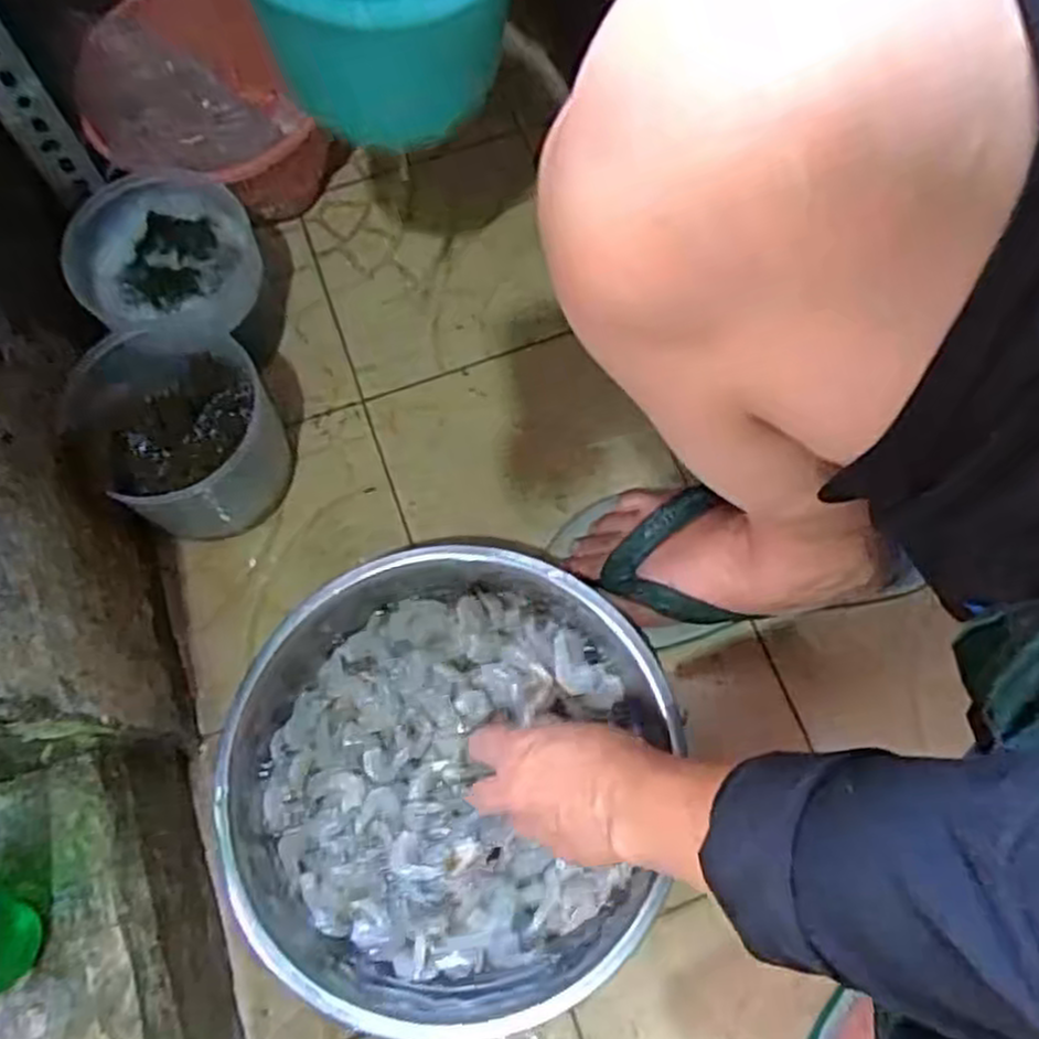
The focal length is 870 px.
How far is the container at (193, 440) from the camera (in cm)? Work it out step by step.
Endpoints: (64, 430), (287, 432)
Actual size ~ 14.9 cm
Size in the image = sqrt((287 - 64)**2 + (432 - 430)**2) = 223 px
Distance = focal length * actual size / size in the image = 870 * 14.9 / 223 = 58.1 cm
